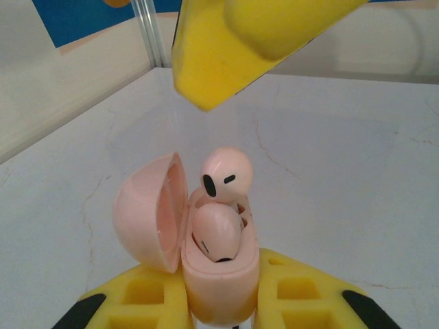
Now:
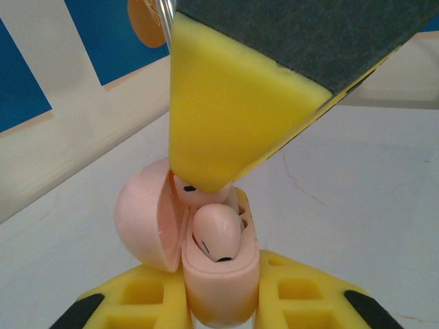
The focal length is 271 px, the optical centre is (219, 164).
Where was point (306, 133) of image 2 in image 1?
[280, 104]
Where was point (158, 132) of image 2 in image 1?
[124, 102]
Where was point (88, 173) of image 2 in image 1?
[44, 146]
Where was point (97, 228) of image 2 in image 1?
[54, 205]
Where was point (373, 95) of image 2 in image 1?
[347, 67]
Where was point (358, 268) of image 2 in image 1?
[330, 239]
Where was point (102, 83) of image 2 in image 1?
[56, 46]
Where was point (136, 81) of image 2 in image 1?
[97, 45]
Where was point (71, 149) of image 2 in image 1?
[23, 119]
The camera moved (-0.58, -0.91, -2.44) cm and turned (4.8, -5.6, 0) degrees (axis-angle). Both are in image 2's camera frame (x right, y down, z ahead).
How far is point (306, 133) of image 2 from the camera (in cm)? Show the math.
Same point in image 1: (280, 104)
Lens distortion: small
Without the rotation = (280, 104) rotated by (-4.8, 5.6, 0) degrees = (307, 126)
Shift in y = 126 - 133 = -7 px, too small to triangulate
Depth ≈ 51.8 cm
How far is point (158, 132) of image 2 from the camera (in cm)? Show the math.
Same point in image 1: (124, 102)
Lens distortion: small
Without the rotation = (124, 102) rotated by (-4.8, 5.6, 0) degrees = (154, 127)
Shift in y = 127 - 132 = -5 px, too small to triangulate
Depth ≈ 65.3 cm
